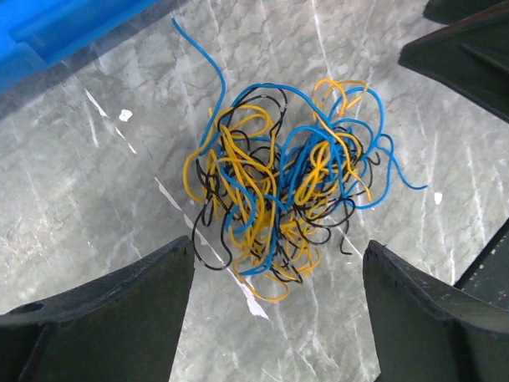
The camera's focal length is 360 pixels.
I need to move sideways to line up with the blue bin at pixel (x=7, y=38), and the move is 0.101 m left.
Looking down the gripper's axis, the fingertips are behind the blue bin by 0.050 m.
